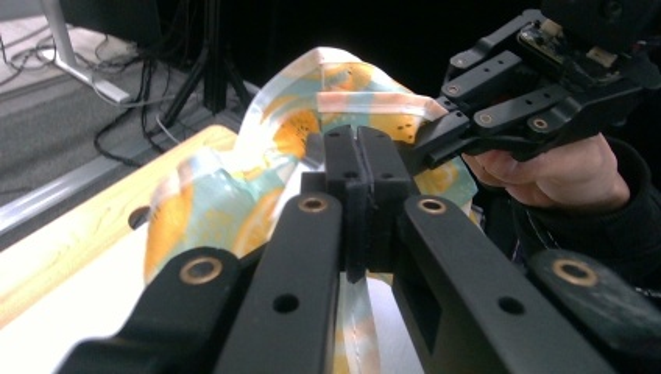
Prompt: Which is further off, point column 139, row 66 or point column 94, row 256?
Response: point column 139, row 66

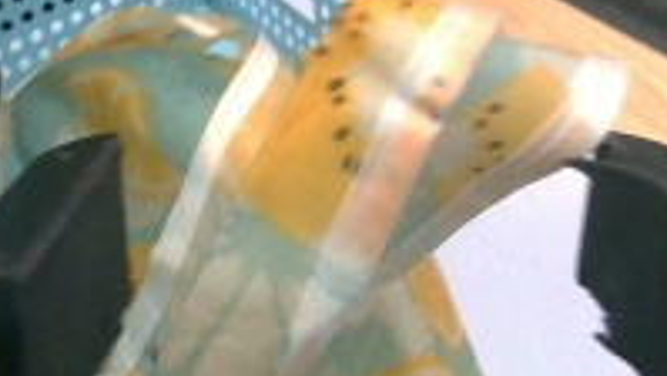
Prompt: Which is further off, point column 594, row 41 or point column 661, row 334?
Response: point column 594, row 41

